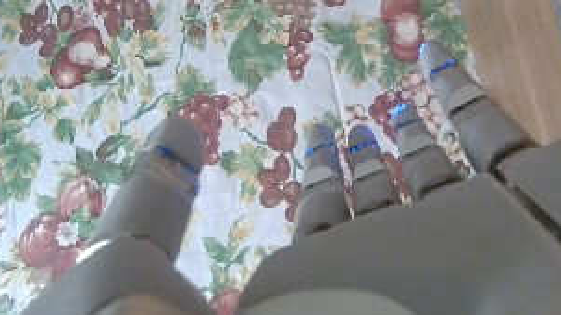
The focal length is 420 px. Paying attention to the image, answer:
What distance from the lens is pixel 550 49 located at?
0.268 meters

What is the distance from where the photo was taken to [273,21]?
0.561m

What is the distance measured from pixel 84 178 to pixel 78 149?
38 millimetres

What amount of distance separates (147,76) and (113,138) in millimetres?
85

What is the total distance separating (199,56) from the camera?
585 millimetres

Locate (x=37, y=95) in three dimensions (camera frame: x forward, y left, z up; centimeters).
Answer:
(64.5, 32.4, 8.4)

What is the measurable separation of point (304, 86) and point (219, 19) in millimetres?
150

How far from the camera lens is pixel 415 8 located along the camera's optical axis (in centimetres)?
51.0

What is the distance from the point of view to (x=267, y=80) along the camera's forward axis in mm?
557

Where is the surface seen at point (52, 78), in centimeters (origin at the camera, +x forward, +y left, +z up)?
(64.1, 30.6, 10.5)

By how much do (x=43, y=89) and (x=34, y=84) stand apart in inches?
0.67

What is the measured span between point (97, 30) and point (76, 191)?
20.4 centimetres

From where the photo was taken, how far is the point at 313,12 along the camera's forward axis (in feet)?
1.793

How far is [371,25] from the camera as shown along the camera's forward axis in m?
0.525

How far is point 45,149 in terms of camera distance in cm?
63.3

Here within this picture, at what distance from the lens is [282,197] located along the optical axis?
1.776 ft

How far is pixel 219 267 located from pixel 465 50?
398 millimetres

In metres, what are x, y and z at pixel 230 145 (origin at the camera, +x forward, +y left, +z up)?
(0.564, 0.059, 0.017)
